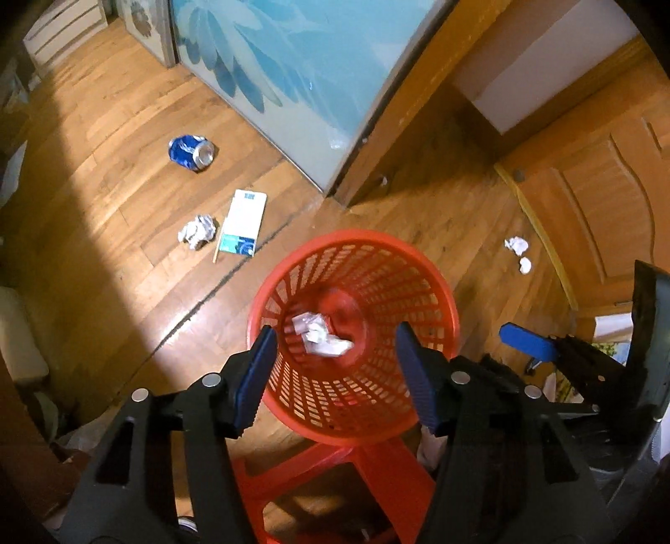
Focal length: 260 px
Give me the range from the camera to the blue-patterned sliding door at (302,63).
12.0 in
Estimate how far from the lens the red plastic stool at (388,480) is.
10.6 in
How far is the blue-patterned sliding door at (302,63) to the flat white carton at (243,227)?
13.6 in
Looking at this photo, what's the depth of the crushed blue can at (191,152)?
18.2 in
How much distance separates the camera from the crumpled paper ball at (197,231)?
18.3 in
